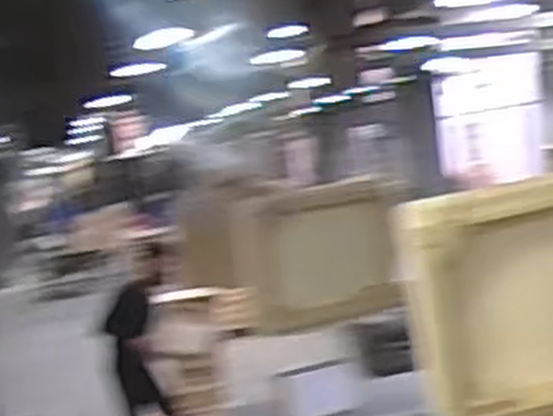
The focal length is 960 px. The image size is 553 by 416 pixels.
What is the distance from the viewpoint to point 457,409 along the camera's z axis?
151.1cm

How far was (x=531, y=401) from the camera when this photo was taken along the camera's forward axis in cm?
152.7

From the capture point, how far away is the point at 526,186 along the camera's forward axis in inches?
58.00

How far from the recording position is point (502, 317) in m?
1.51

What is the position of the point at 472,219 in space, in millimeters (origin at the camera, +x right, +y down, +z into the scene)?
(300, 18, 1468)

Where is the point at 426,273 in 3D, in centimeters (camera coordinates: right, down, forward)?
(23.5, 10.2, 149.0)

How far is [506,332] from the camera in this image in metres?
1.51

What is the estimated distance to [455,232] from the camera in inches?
57.99

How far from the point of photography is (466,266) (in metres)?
1.49

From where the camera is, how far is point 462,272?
1.49 m

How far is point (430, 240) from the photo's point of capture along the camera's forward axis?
147.4 cm
